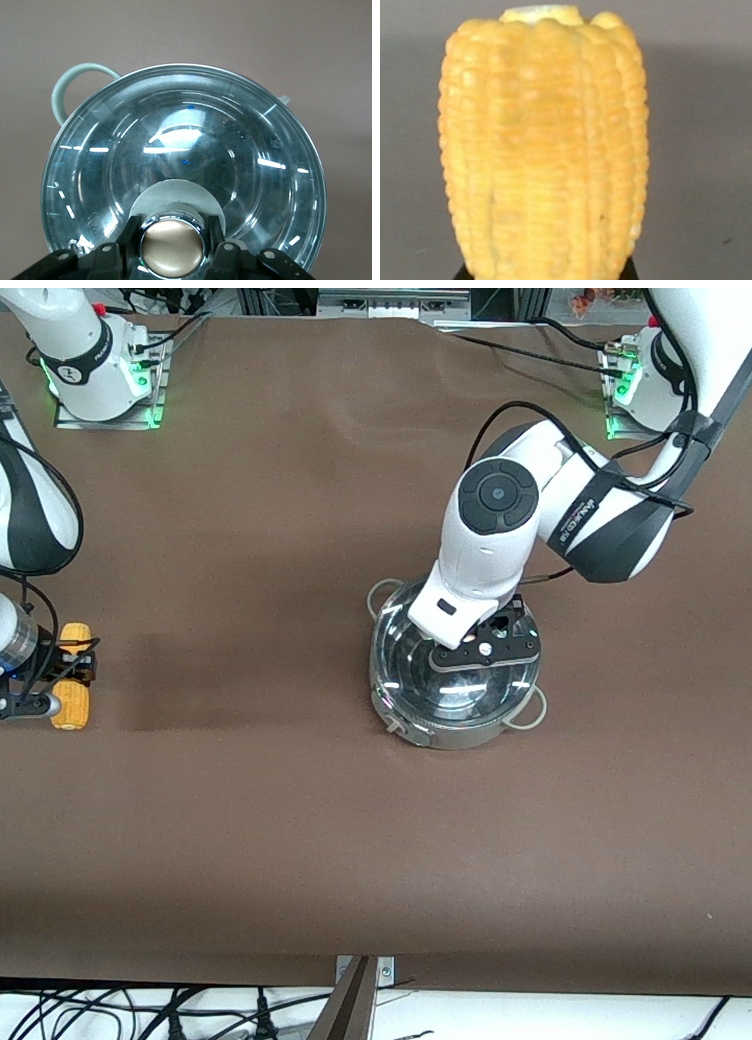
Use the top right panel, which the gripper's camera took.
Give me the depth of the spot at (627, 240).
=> 0.131 m or so.
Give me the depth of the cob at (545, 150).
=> 0.117 m or so.
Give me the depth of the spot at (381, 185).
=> 0.260 m or so.
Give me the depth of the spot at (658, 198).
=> 0.249 m or so.
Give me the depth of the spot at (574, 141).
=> 0.117 m or so.
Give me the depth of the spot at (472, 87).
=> 0.118 m or so.
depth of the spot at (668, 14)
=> Somewhere near 0.225 m.
